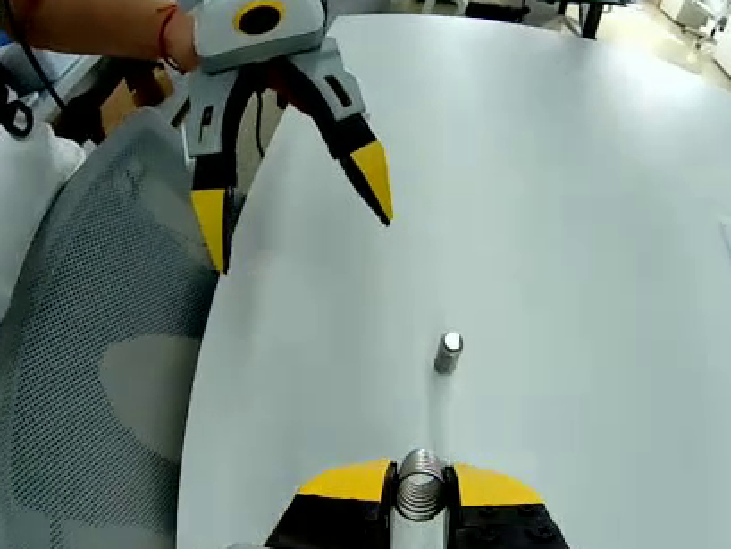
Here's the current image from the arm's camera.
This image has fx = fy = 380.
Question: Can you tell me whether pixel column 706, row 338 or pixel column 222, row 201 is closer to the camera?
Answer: Pixel column 222, row 201.

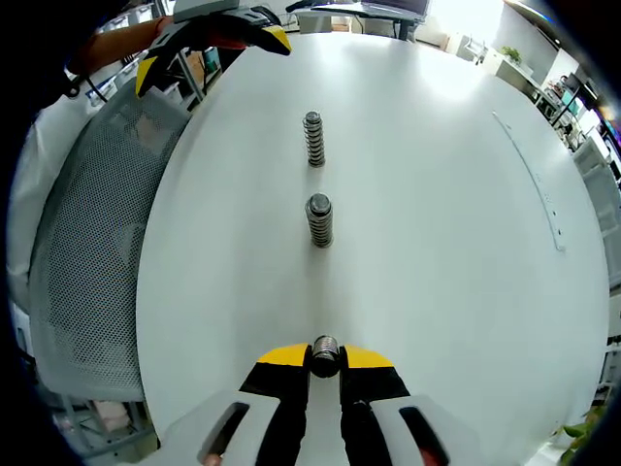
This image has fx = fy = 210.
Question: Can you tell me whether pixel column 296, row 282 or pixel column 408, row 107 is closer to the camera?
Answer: Pixel column 296, row 282.

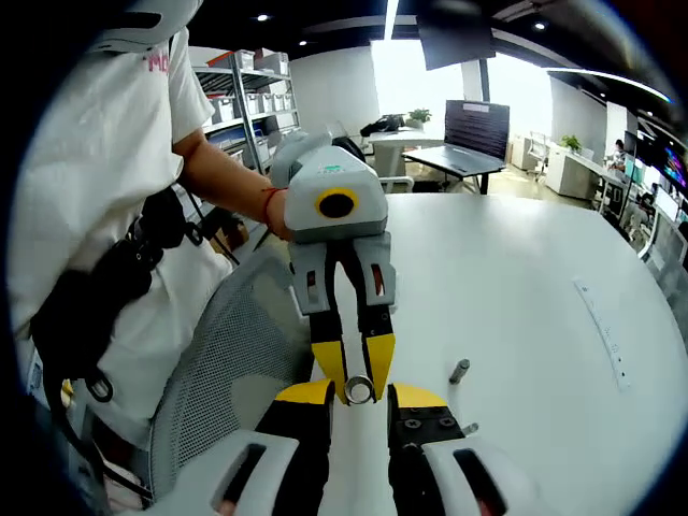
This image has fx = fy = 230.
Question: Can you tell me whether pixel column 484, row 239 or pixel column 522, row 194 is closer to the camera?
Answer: Pixel column 484, row 239.

